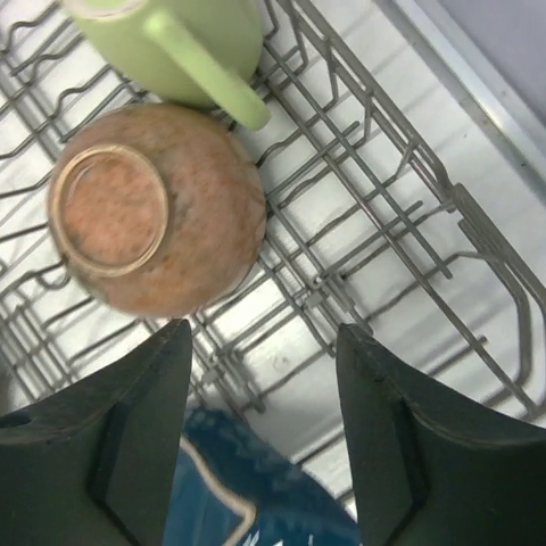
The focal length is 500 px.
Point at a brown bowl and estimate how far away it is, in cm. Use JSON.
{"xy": [156, 198], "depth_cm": 24.4}
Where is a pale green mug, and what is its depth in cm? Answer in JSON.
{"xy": [183, 44], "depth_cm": 21.8}
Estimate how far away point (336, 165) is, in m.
0.30
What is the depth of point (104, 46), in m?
0.23
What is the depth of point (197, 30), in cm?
22.7
